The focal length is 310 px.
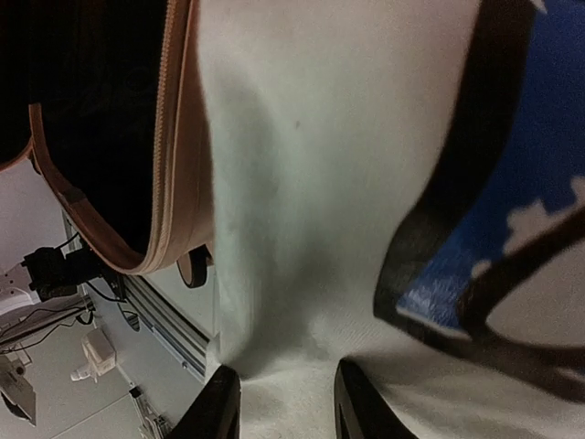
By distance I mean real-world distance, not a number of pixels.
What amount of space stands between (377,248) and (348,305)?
0.072 ft

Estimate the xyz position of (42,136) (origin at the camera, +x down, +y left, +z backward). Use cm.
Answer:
(-11.6, 33.9, -33.7)

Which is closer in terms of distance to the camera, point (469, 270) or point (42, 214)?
point (469, 270)

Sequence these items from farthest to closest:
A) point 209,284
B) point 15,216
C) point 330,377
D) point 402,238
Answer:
point 15,216, point 209,284, point 330,377, point 402,238

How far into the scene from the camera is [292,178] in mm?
99

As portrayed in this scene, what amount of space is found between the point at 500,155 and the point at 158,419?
926mm

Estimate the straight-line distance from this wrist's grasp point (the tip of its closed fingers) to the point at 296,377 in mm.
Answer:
23

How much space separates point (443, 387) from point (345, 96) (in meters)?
0.095

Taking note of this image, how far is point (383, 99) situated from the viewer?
7.8 centimetres

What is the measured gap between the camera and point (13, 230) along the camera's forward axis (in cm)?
51.6

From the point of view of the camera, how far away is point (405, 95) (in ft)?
0.245

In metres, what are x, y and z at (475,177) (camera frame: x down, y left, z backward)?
(-0.011, -0.048, -0.069)

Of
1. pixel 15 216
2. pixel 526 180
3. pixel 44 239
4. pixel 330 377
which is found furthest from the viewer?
pixel 44 239

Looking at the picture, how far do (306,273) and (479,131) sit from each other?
0.225 feet

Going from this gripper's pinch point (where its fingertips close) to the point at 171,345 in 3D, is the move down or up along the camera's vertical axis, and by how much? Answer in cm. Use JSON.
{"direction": "down", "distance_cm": 13.9}

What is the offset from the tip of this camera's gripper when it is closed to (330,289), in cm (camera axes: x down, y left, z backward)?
(-2.9, -1.4, -0.6)

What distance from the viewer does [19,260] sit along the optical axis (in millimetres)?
553

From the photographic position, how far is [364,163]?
3.33 inches

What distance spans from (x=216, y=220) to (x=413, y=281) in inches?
3.00

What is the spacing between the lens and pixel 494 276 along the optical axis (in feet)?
0.230

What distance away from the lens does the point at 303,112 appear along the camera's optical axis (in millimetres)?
92

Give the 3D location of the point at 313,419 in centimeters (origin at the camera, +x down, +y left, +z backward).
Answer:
(8.3, -1.1, -11.4)

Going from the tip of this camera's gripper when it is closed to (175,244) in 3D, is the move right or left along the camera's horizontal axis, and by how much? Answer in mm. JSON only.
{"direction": "left", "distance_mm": 55}

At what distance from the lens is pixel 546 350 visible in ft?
0.204

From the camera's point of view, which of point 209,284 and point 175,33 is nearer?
point 175,33

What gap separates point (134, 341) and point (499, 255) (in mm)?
667

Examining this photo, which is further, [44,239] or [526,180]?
[44,239]
